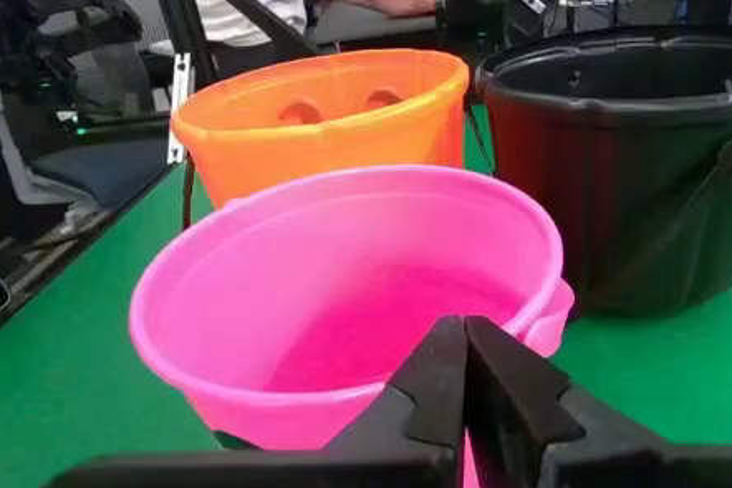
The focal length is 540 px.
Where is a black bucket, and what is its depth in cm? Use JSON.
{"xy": [650, 118], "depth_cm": 22.6}
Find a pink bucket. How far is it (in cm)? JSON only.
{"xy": [293, 296], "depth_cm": 26.0}
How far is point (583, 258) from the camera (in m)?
0.286
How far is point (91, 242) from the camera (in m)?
0.488
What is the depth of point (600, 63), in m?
0.371
